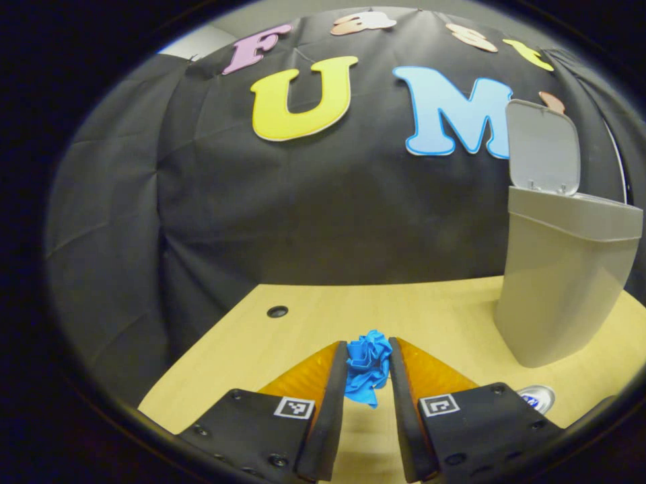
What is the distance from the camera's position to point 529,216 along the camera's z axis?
21.3 centimetres

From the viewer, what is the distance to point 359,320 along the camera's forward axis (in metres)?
0.436

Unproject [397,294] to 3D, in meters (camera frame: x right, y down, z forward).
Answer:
(0.187, 0.155, 0.512)

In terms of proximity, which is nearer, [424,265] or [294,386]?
[294,386]

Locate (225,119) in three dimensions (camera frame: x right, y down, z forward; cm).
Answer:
(-36.1, -46.9, 56.9)

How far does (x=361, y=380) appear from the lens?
105 mm

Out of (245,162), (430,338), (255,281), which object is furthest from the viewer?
(255,281)

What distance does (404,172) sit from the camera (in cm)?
46.8

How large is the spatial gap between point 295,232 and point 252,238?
150mm

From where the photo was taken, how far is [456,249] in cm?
47.9

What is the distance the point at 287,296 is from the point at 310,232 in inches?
8.44

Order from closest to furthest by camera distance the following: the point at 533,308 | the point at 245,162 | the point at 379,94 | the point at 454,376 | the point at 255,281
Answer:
the point at 454,376 < the point at 533,308 < the point at 379,94 < the point at 245,162 < the point at 255,281

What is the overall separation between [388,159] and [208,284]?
2.592 feet

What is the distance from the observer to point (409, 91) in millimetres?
396

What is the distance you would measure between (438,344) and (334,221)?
41.5 cm

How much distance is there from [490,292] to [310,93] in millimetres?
805

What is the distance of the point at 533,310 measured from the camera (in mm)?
189

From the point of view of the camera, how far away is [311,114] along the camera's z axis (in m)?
0.495

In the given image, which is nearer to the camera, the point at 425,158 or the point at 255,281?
the point at 425,158

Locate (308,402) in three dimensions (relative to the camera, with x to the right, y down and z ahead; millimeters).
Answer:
(-10, 70, 61)

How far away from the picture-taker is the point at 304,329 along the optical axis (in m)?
0.433

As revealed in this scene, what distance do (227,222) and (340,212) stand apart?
37.1cm

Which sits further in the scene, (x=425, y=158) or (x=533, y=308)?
(x=425, y=158)
